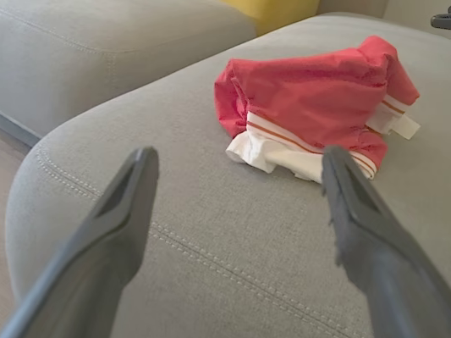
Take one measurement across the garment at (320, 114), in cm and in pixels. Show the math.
Real span ≈ 20.8 cm
Edges: (227, 130), (416, 99)
Apparent span = √((416 - 227)² + (130 - 99)²) = 192 px
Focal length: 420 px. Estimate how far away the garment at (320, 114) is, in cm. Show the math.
Distance = focal length × real span / apparent span = 420 × 20.8 / 192 = 45.5 cm
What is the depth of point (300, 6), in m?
1.17
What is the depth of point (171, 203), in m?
0.39
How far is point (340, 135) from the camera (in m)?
0.44
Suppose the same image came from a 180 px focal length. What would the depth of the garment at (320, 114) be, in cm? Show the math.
Distance = focal length × real span / apparent span = 180 × 20.8 / 192 = 19.5 cm
